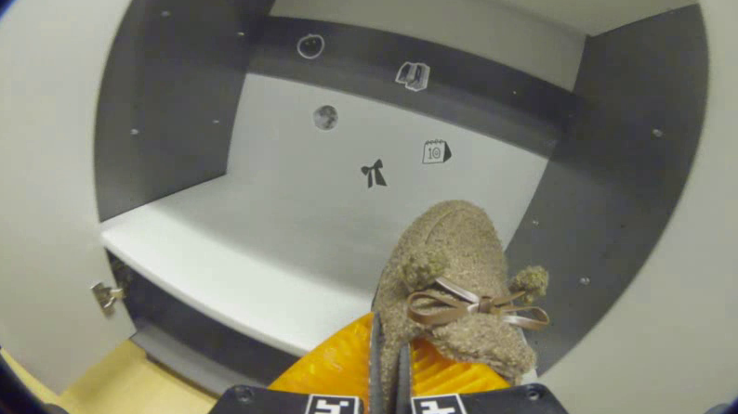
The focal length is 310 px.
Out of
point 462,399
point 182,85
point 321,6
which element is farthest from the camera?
point 321,6

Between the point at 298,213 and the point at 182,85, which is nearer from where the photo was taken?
the point at 182,85

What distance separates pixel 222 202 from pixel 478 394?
0.405 meters

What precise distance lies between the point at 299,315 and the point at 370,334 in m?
0.138

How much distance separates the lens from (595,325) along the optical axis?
16.2 cm

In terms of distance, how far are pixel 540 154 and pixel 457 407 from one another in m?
0.398

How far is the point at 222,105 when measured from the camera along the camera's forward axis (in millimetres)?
385

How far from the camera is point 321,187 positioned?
44.5 centimetres

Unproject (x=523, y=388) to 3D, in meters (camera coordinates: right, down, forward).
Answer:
(0.044, 0.061, 0.062)

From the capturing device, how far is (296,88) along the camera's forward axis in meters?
0.398

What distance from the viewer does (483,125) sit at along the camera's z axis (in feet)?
1.200

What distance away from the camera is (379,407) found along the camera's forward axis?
0.232ft

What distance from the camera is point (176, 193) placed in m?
0.359

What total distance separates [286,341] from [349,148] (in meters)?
0.303

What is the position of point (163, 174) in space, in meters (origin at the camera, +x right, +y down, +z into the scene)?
(-0.271, -0.046, 0.319)

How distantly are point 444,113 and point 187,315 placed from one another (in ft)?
1.697

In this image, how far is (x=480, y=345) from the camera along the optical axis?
0.316 feet

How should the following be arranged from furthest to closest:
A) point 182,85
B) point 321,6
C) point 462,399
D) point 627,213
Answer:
point 321,6, point 182,85, point 627,213, point 462,399

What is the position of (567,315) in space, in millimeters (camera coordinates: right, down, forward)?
(178, 114, 209)

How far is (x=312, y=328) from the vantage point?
22.4 cm

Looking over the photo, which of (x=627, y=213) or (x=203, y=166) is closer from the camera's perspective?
(x=627, y=213)

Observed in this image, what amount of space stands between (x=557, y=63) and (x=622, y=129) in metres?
0.180

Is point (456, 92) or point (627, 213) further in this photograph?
point (456, 92)
